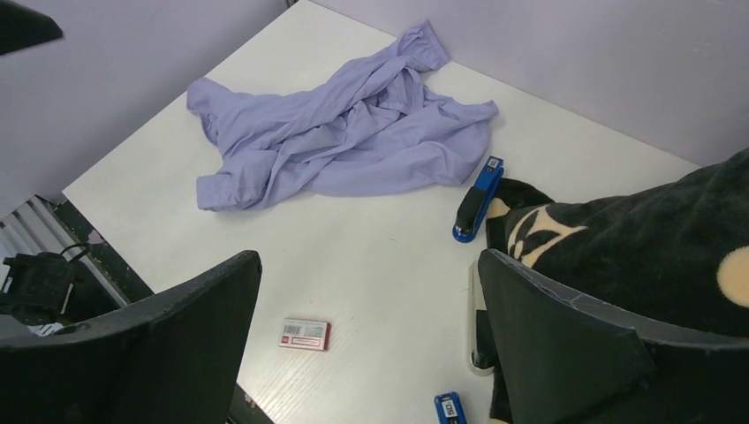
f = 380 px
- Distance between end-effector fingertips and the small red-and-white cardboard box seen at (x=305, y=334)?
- about 0.441 meters
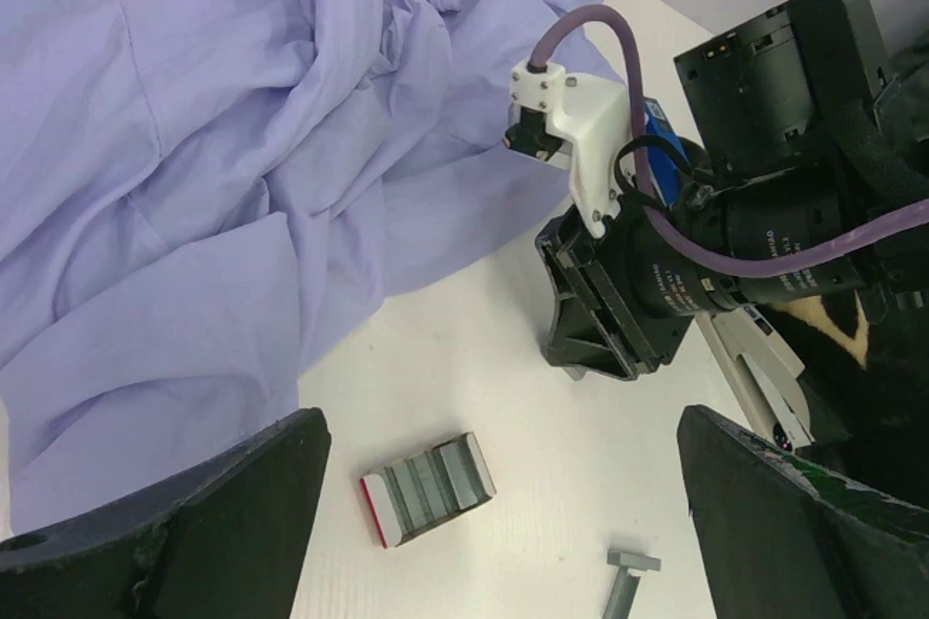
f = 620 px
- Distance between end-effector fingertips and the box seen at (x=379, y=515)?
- about 0.185 meters
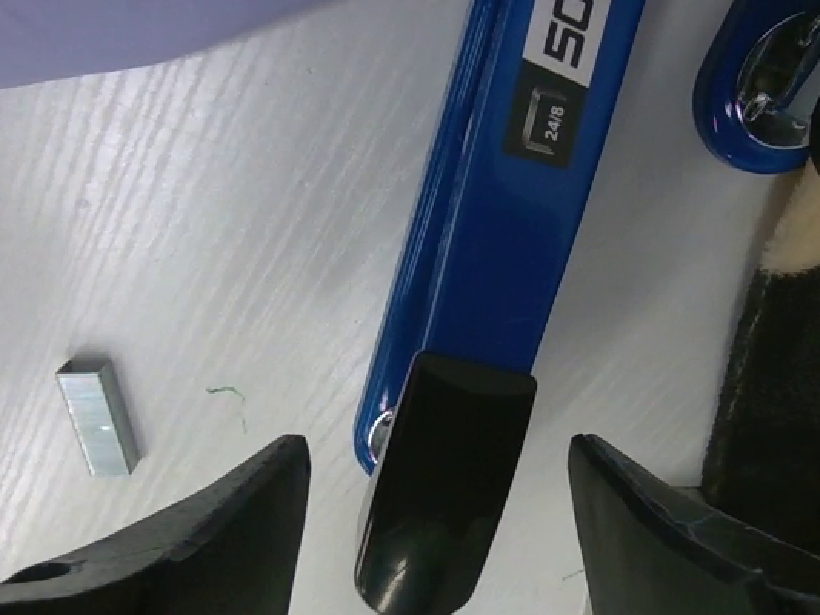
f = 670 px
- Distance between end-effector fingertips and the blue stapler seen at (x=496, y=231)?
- about 0.051 meters
